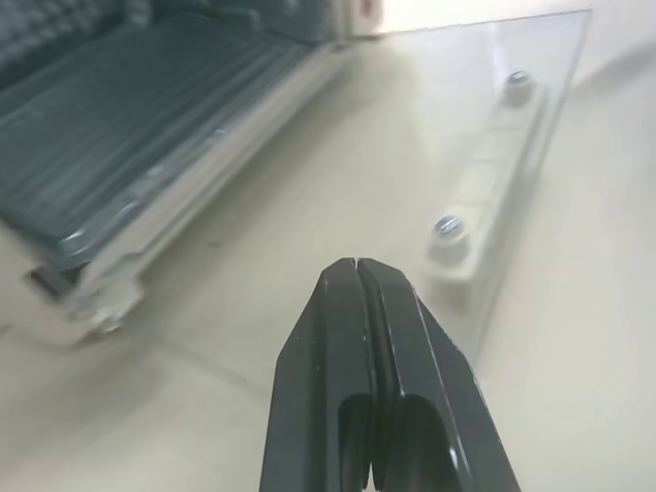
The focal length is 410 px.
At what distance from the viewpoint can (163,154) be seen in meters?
0.221

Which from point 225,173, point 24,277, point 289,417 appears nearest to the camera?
point 289,417

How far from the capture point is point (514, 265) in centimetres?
17.1

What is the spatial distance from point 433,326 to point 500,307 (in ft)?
0.342

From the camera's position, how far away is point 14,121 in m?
0.262

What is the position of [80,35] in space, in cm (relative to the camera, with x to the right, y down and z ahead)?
(-19.3, -16.4, 31.4)

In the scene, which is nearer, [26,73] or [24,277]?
[24,277]

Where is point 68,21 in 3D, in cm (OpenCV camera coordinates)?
(-19.8, -17.2, 30.8)

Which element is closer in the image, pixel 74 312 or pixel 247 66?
pixel 74 312

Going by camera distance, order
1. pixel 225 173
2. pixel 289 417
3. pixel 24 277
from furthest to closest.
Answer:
pixel 225 173
pixel 24 277
pixel 289 417

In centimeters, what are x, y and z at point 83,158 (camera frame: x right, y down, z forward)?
(-13.8, -4.9, 22.8)

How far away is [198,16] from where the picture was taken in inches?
12.75

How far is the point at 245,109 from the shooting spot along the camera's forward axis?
0.245m

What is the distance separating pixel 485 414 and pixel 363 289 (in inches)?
1.18

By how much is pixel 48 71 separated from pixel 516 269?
0.343 meters

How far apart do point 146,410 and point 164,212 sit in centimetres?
9.0

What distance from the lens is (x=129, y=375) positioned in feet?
0.568

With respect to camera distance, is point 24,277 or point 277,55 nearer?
point 24,277

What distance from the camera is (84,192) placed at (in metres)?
0.206

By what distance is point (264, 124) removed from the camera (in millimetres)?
247

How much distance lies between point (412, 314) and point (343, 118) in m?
0.227

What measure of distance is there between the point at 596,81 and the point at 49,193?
0.321 metres

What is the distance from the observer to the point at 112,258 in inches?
7.07
